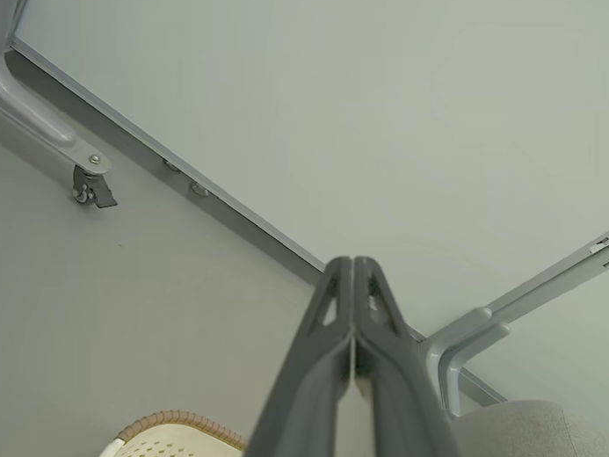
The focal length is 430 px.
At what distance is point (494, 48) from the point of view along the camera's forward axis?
1.932 feet

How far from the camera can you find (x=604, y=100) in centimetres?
60.4

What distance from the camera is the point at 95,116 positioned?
2.539ft

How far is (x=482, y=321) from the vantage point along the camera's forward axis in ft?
2.837

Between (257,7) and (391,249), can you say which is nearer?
(257,7)

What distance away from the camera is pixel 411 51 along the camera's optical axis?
0.608 metres

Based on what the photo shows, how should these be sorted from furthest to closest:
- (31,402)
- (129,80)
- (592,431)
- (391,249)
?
1. (391,249)
2. (129,80)
3. (592,431)
4. (31,402)

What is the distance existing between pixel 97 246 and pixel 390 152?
0.470m

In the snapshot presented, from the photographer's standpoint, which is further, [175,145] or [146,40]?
[175,145]

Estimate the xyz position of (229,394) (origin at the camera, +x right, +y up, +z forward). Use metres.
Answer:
(-0.109, -0.245, 0.633)

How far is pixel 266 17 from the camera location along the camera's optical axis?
60.9cm

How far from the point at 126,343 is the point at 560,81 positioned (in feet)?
2.334

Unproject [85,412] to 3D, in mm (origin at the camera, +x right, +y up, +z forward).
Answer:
(-253, -214, 503)

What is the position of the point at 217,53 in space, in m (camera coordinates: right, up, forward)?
(-0.125, 0.255, 0.647)

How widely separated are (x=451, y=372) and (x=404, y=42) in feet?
2.281

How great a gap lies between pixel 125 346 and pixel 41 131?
31.4 centimetres

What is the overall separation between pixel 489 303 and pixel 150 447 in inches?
27.20

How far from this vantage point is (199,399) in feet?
1.969

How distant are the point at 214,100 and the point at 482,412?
0.652 metres

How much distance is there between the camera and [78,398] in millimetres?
507

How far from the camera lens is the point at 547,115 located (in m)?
0.629

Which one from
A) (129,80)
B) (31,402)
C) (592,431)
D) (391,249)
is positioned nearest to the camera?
(31,402)

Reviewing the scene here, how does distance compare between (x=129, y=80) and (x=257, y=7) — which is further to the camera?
(x=129, y=80)
